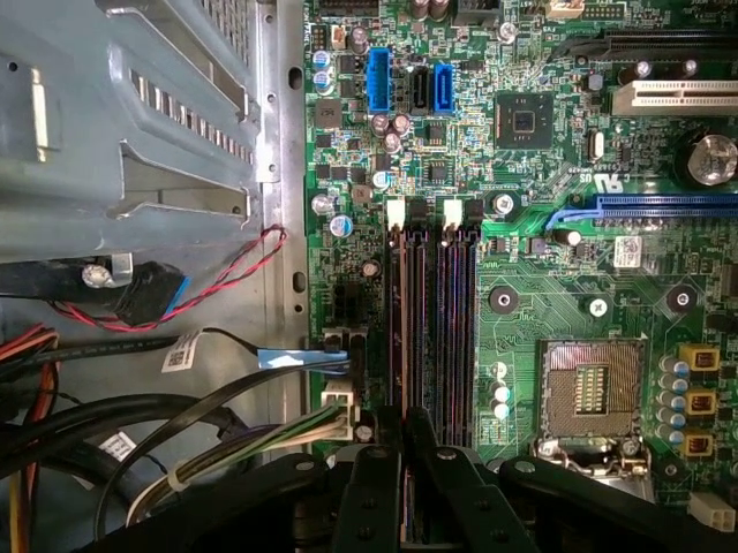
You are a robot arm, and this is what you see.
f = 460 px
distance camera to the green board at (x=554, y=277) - 0.187 m
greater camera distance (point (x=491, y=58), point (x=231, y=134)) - Point (x=491, y=58)
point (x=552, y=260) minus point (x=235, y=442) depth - 0.046 m
